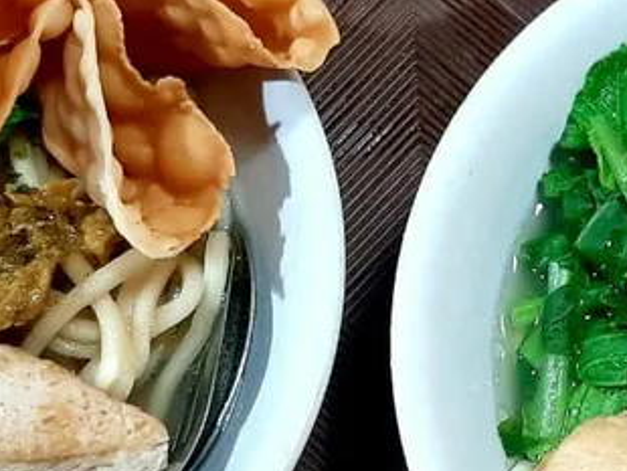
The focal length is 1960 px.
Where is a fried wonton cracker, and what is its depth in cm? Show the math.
Pixel: (134, 138)
Opposite edges: (73, 19), (195, 239)
Size in the image = sqrt((195 - 73)^2 + (239 - 19)^2) = 252 px
Actual size: about 4.5 cm
Depth = focal length * actual size / size in the image = 1960 * 4.5 / 252 = 35.0 cm
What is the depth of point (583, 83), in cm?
37.9
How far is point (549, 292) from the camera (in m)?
0.387
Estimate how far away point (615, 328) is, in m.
0.381
